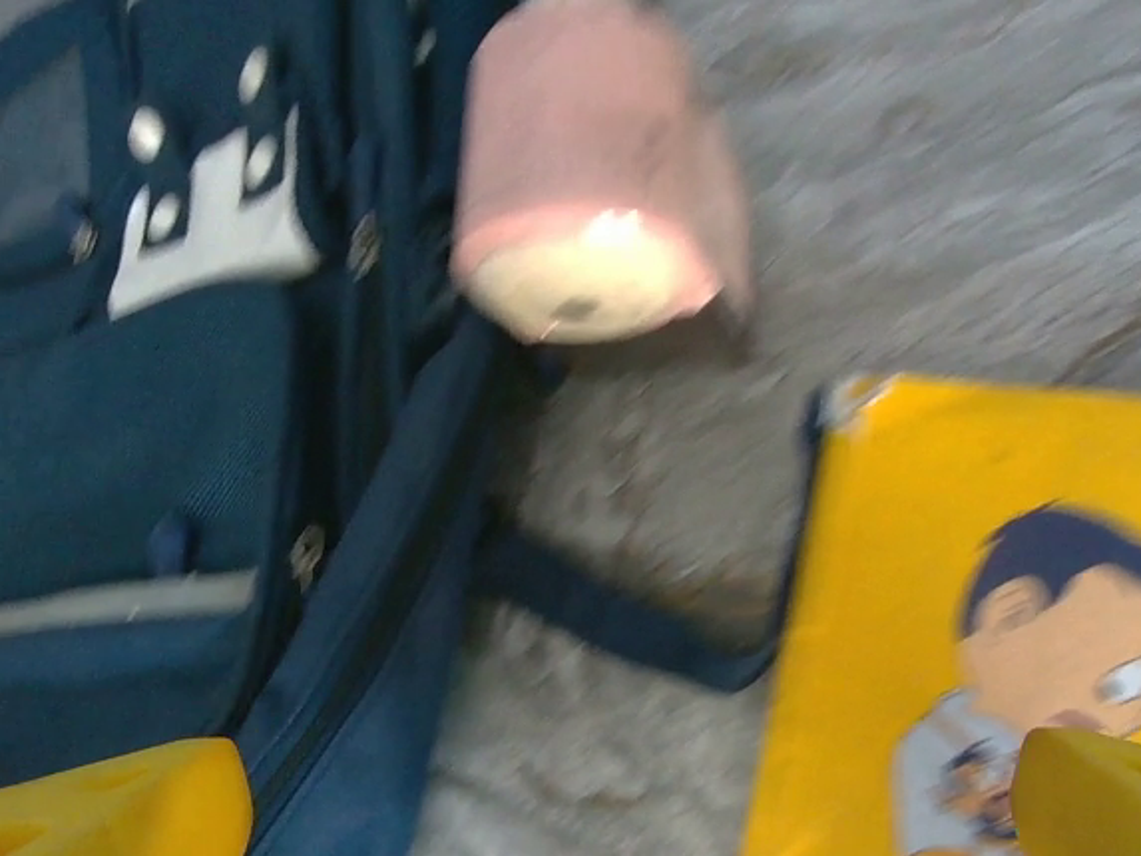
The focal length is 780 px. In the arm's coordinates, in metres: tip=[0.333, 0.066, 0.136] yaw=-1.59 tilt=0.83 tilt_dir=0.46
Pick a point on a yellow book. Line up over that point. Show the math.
Yellow book: at (978, 659)
Where the gripper would land: (834, 732)
Offset right in the picture: about 0.034 m
Offset up in the picture: about 0.016 m
Picture right, in the arm's axes = (cos(yaw), sin(yaw)) = (cos(-1.59), sin(-1.59)) = (-0.019, -1.000)
Picture up, in the arm's axes = (-sin(yaw), cos(yaw)) = (1.000, -0.019)
Move = offset right * picture right + offset up * picture up = 0.034 * (-0.019, -1.000) + 0.016 * (1.000, -0.019) = (0.015, -0.034) m
Target = tip + move = (0.333, 0.066) + (0.015, -0.034) = (0.348, 0.032) m
Distance to move = sqrt(0.015^2 + (-0.034)^2) = 0.037 m
Lined up before the move (within 0.02 m)? 0.037 >= 0.02, so no
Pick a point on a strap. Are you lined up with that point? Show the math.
Strap: at (624, 622)
Where the gripper would land: (834, 732)
Offset right in the picture: about -0.061 m
Offset up in the picture: about 0.030 m
Picture right, in the arm's axes = (cos(yaw), sin(yaw)) = (cos(-1.59), sin(-1.59)) = (-0.019, -1.000)
Picture up, in the arm's axes = (-sin(yaw), cos(yaw)) = (1.000, -0.019)
Move = offset right * picture right + offset up * picture up = -0.061 * (-0.019, -1.000) + 0.030 * (1.000, -0.019) = (0.031, 0.060) m
Target = tip + move = (0.333, 0.066) + (0.031, 0.060) = (0.364, 0.126) m
Distance to move = sqrt(0.031^2 + 0.060^2) = 0.068 m
Lined up (within 0.02 m)? 0.068 >= 0.02, so no
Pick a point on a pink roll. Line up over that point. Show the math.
Pink roll: at (592, 172)
Where the gripper would land: (834, 732)
Offset right in the picture: about -0.023 m
Offset up in the picture: about 0.115 m
Picture right, in the arm's axes = (cos(yaw), sin(yaw)) = (cos(-1.59), sin(-1.59)) = (-0.019, -1.000)
Picture up, in the arm's axes = (-sin(yaw), cos(yaw)) = (1.000, -0.019)
Move = offset right * picture right + offset up * picture up = -0.023 * (-0.019, -1.000) + 0.115 * (1.000, -0.019) = (0.115, 0.021) m
Target = tip + move = (0.333, 0.066) + (0.115, 0.021) = (0.448, 0.087) m
Distance to move = sqrt(0.115^2 + 0.021^2) = 0.117 m
Lined up before the move (within 0.02 m)? 0.117 >= 0.02, so no
